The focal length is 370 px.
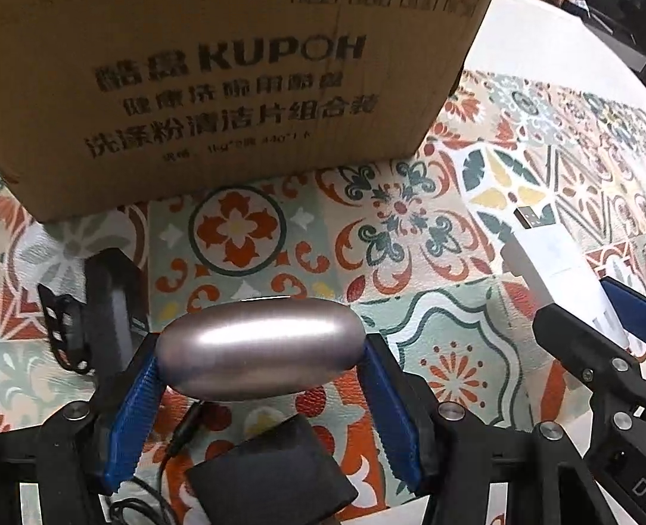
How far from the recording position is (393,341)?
0.562ft

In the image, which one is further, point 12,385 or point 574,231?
point 574,231

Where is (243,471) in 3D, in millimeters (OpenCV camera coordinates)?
(-25, 75, 113)

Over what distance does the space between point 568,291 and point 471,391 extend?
67 mm

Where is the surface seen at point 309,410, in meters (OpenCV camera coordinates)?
(-0.004, 0.065, 0.152)

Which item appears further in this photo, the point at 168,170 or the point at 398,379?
the point at 168,170

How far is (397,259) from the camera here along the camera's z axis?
0.621 feet

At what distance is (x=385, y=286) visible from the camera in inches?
7.16

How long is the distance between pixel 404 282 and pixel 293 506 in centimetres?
11.8

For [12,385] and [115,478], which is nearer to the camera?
[115,478]

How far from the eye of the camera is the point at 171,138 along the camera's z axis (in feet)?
0.464

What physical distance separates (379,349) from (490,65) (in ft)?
1.110

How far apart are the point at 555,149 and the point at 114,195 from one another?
1.095 feet

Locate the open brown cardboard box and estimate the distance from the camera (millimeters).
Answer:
(202, 75), 117 millimeters

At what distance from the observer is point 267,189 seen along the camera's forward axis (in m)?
0.196

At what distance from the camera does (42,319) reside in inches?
5.63

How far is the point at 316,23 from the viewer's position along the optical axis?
0.111 m

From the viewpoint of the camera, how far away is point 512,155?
246mm
